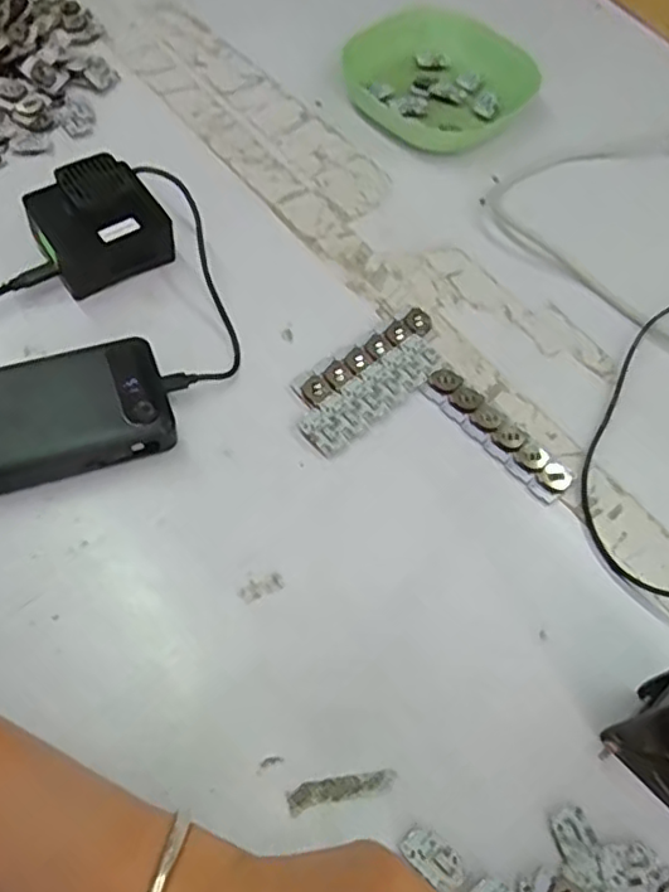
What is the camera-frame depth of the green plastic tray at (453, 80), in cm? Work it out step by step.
Edges: (342, 77), (540, 77)
Actual size across the view ~ 16.1 cm
Size in the image = 540 - 342 = 198 px
Focal length ~ 710 px
Distance from the camera = focal length * actual size / size in the image = 710 * 16.1 / 198 = 57.7 cm
